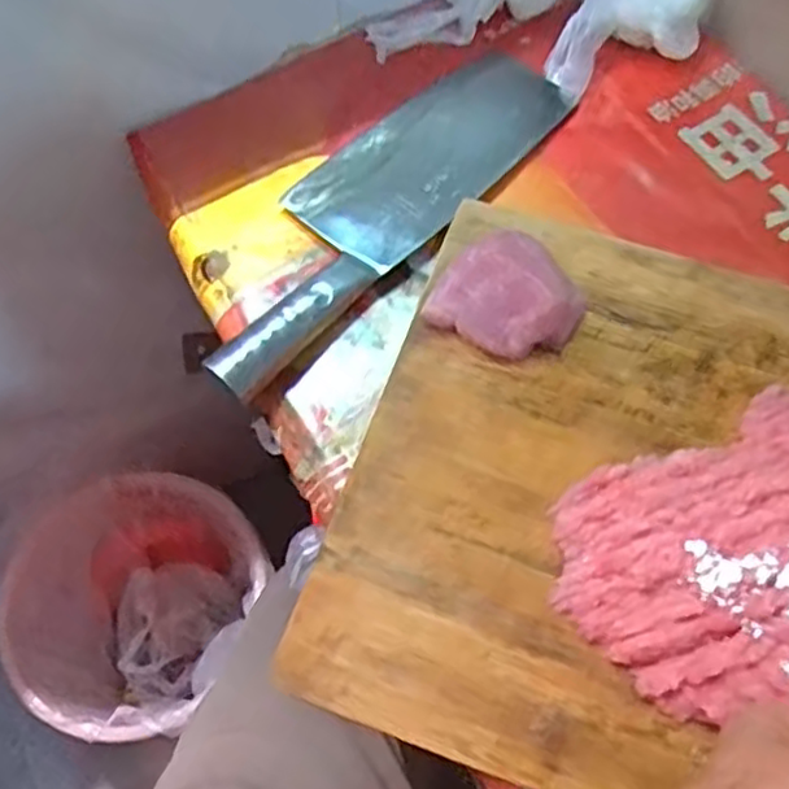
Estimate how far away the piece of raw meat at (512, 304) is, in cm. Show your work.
Edges: (449, 264), (576, 328)
True size ≈ 7.8 cm
Size in pixels = √((576 − 449)² + (328 − 264)²) = 142 px
Focal length ≈ 800 px
Distance = focal length × true size / size in pixels = 800 × 7.8 / 142 = 43.9 cm
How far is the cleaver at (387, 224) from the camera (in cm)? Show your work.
Edges: (204, 365), (538, 72)
True size ≈ 27.6 cm
Size in pixels = √((538 − 204)² + (365 − 72)²) = 444 px
Distance = focal length × true size / size in pixels = 800 × 27.6 / 444 = 49.7 cm
